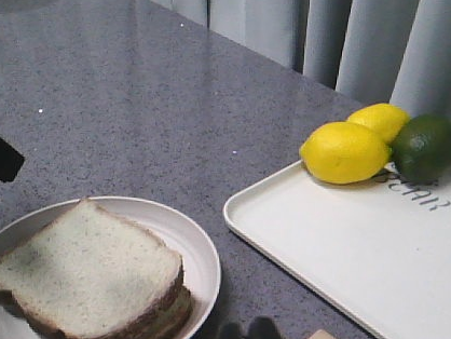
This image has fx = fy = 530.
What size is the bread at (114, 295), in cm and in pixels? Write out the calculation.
Real size: about 14.1 cm
Edges: (29, 237), (174, 335)
Apparent size = sqrt((174 - 29)^2 + (335 - 237)^2) = 175 px
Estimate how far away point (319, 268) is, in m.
0.470
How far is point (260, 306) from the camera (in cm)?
43.8
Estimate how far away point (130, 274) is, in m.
0.388
